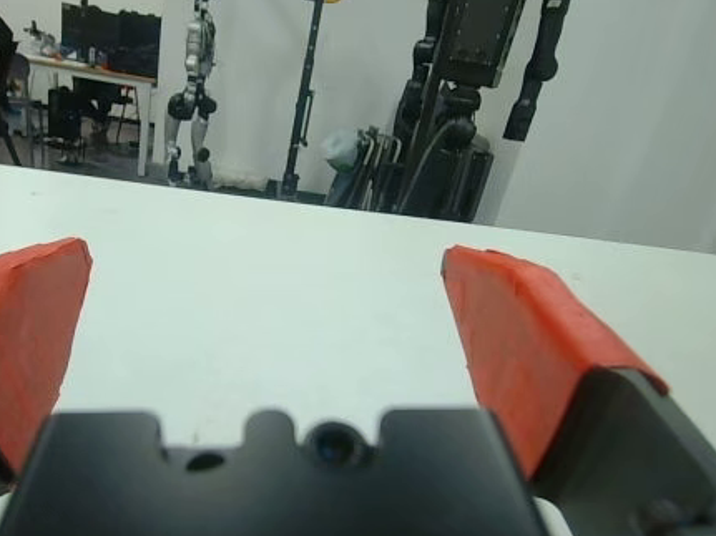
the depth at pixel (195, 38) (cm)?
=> Estimated at 297.4cm.
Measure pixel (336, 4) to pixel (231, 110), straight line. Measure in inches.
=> The distance is about 38.1in.
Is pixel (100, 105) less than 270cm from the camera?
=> no
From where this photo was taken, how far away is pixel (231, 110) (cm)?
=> Pixel (231, 110) sits about 354.1cm away.
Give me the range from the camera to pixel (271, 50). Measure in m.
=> Somewhere near 3.457m.
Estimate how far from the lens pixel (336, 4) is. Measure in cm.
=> 344.2cm, roughly.
